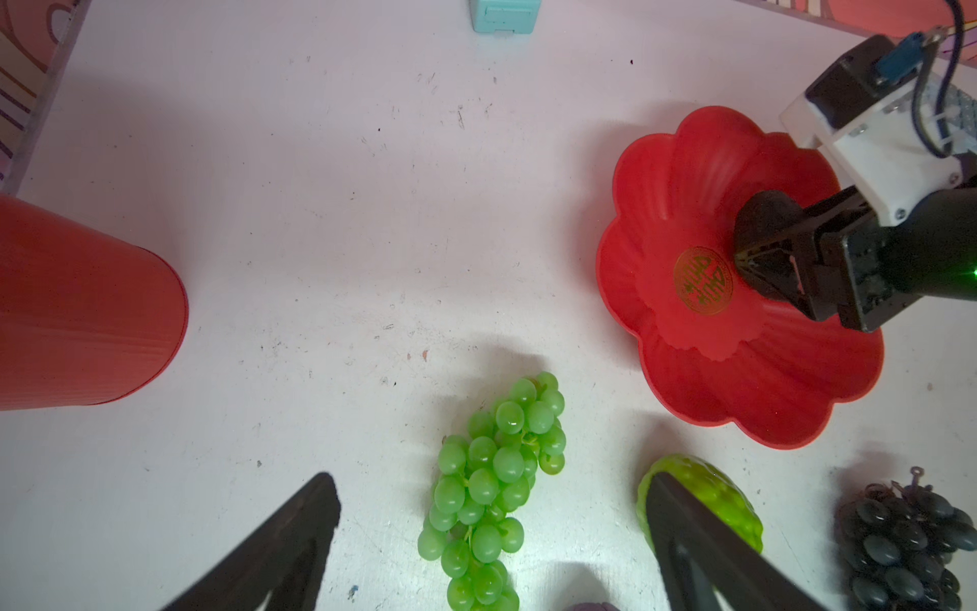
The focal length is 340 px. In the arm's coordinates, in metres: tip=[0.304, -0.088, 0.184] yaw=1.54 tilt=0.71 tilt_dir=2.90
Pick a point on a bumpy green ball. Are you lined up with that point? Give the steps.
Bumpy green ball: pixel (707, 482)
Where the gripper would land if lowered straight down: (448, 424)
Error right in the picture ~ 0.175 m
Error up in the picture ~ -0.034 m
Picture right, in the arm's axes = (cos(yaw), sin(yaw)) = (cos(1.54), sin(1.54)) = (0.031, 1.000)
Picture up, in the arm's axes = (-sin(yaw), cos(yaw)) = (-1.000, 0.031)
Move = error right * picture right + error up * picture up = 0.175 * (0.031, 1.000) + (-0.034) * (-1.000, 0.031) = (0.039, 0.174) m
New position = tip + move = (0.304, -0.088) + (0.039, 0.174) = (0.343, 0.086) m
Distance to move = sqrt(0.039**2 + 0.174**2) = 0.178 m
Lined up (within 0.02 m)? 0.178 >= 0.02, so no
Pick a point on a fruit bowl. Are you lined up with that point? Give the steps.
Fruit bowl: pixel (744, 363)
Where the gripper would land if lowered straight down: (448, 424)
Error right in the picture ~ 0.258 m
Error up in the picture ~ 0.045 m
Picture right, in the arm's axes = (cos(yaw), sin(yaw)) = (cos(1.54), sin(1.54)) = (0.031, 1.000)
Picture up, in the arm's axes = (-sin(yaw), cos(yaw)) = (-1.000, 0.031)
Move = error right * picture right + error up * picture up = 0.258 * (0.031, 1.000) + 0.045 * (-1.000, 0.031) = (-0.037, 0.259) m
New position = tip + move = (0.304, -0.088) + (-0.037, 0.259) = (0.267, 0.171) m
Distance to move = sqrt((-0.037)**2 + 0.259**2) = 0.262 m
Lined up (within 0.02 m)? 0.262 >= 0.02, so no
